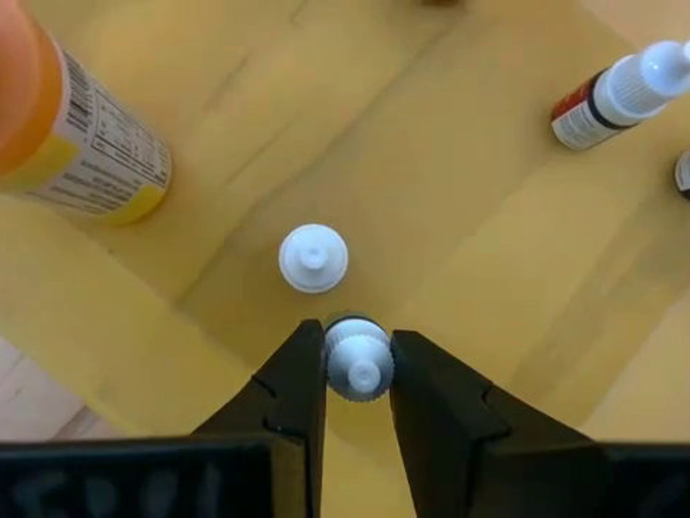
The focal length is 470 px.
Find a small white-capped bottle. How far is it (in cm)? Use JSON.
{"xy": [624, 95], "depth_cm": 12.2}
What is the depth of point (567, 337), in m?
0.153
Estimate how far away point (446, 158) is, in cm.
15.5
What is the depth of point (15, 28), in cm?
7.5
